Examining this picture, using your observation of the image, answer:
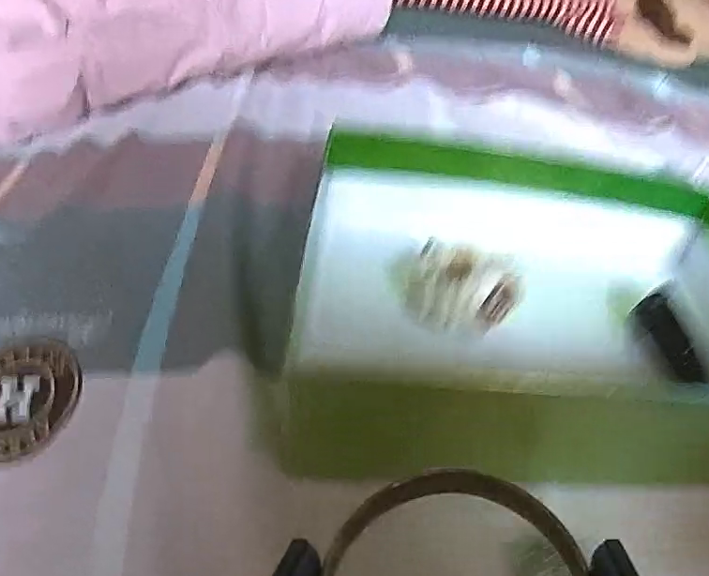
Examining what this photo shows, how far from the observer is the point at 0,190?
436mm

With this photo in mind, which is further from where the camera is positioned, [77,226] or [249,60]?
[249,60]

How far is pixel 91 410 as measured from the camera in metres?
0.270

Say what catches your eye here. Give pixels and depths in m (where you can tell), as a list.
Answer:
- green box (548, 441): 0.223 m
- beaded bracelet (460, 286)
- thin metal bangle (360, 549)
- pink quilt (154, 5): 0.551 m

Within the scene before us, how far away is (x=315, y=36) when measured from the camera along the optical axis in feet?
2.196

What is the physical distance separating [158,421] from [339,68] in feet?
1.708

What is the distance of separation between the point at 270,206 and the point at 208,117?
18.1cm

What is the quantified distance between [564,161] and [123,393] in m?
0.300

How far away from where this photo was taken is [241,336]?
0.312 metres

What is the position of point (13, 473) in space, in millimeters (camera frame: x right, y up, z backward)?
(-171, -79, -238)

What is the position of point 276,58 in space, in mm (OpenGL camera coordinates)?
(-101, 277, -655)

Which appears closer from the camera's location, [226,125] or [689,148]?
[226,125]

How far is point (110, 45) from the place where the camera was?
50.1cm

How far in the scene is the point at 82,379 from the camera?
0.935ft

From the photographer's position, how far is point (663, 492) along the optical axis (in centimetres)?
24.5

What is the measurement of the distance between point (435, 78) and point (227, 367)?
0.489 metres

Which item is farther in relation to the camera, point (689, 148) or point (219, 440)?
point (689, 148)

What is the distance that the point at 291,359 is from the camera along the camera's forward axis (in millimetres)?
205
